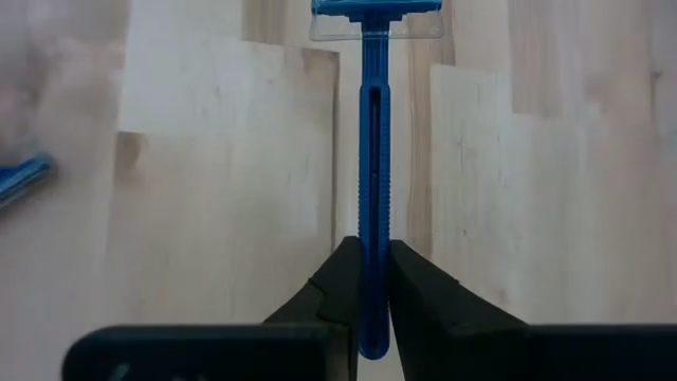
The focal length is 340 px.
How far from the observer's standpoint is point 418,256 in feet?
0.299

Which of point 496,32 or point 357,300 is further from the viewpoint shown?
point 496,32

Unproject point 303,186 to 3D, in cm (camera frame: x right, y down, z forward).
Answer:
(-1.6, -0.3, 14.3)

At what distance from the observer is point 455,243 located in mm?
154

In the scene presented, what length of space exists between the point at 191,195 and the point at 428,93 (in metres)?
0.113

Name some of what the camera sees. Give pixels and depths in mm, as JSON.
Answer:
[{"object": "thin blue plastic razor", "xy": [370, 170], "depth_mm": 97}]

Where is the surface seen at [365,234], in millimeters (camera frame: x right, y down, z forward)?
(7, 11, 97)

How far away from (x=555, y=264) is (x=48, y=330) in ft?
0.695

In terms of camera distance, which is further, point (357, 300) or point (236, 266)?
point (236, 266)

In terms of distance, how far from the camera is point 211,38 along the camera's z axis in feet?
0.468

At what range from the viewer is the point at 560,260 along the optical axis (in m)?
0.164

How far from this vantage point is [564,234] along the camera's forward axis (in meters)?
0.166

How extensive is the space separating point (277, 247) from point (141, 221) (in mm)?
53

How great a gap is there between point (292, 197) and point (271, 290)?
0.125 ft

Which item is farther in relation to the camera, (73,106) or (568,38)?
(568,38)

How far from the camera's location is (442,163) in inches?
6.19

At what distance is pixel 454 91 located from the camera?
0.534 ft

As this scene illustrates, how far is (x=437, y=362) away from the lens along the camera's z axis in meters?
0.062
